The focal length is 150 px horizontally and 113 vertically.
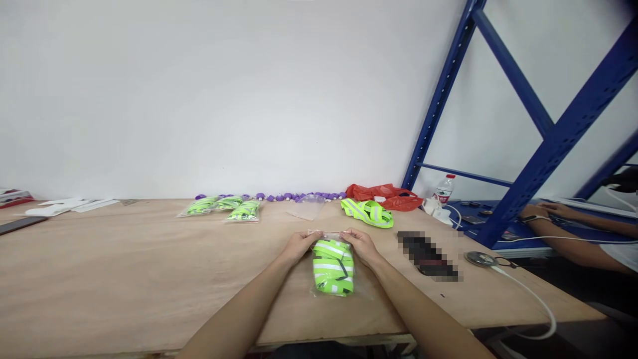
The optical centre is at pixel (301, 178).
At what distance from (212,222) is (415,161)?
3.188ft

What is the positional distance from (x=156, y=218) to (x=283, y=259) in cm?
59.0

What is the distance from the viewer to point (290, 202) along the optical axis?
2.404ft

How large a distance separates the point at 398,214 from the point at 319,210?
33.4 centimetres

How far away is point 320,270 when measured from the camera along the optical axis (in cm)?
34.3

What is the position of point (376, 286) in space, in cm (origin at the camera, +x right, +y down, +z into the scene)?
(16.5, 31.5, 33.9)

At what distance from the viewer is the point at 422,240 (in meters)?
0.529

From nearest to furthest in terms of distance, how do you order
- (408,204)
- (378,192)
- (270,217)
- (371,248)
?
(371,248) → (270,217) → (408,204) → (378,192)

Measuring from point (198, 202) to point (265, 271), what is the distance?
1.794ft

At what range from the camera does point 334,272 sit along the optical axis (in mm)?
333

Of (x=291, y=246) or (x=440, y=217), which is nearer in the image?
(x=291, y=246)

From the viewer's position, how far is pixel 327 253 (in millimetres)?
367

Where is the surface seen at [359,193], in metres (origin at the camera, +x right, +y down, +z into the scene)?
(0.283, 0.098, 0.753)

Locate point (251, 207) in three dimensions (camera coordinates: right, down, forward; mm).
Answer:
(-204, 157, 619)

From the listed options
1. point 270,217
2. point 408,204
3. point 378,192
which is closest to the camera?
point 270,217

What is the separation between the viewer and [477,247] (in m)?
0.481

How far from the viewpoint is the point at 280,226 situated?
0.559 meters

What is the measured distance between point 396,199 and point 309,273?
1.895 ft

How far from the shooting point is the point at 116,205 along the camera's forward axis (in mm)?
716

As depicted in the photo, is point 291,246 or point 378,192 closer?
point 291,246

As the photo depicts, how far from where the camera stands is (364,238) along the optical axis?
40.5 centimetres

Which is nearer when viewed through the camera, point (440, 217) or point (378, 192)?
point (440, 217)

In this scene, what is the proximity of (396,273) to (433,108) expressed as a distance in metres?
0.807
